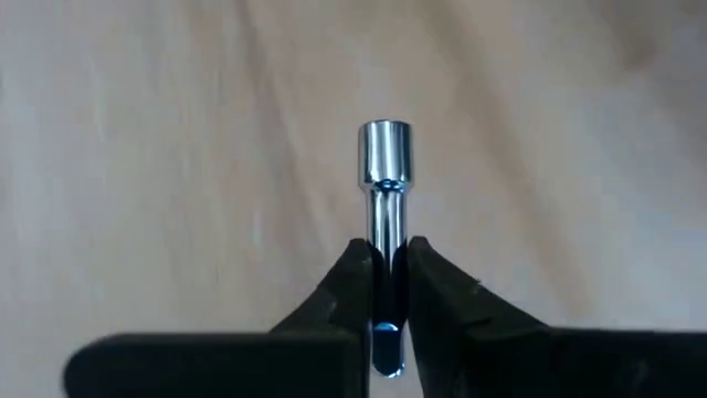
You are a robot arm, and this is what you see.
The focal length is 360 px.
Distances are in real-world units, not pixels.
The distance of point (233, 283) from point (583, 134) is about 18.3 centimetres.
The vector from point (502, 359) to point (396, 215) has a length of 5.2 centimetres.
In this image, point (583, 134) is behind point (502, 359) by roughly 12.8 centimetres.
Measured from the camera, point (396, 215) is 9.9 centimetres away.
